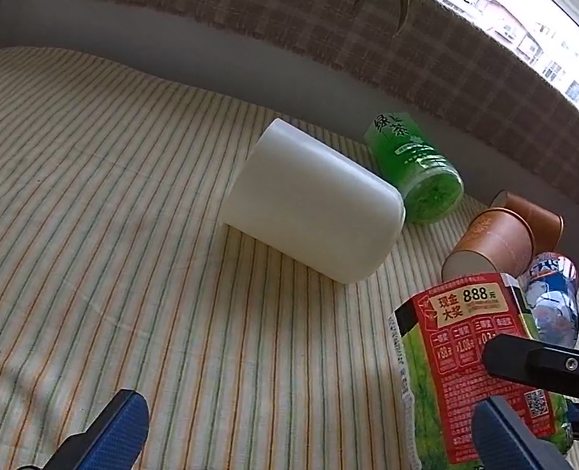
Operator: Measure the spot at x=257, y=167 to the spot at x=308, y=155, straight line. Give it in centimetres. No need to be exact. Say it as you would aloud.
Robot: three centimetres
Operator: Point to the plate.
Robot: not in frame
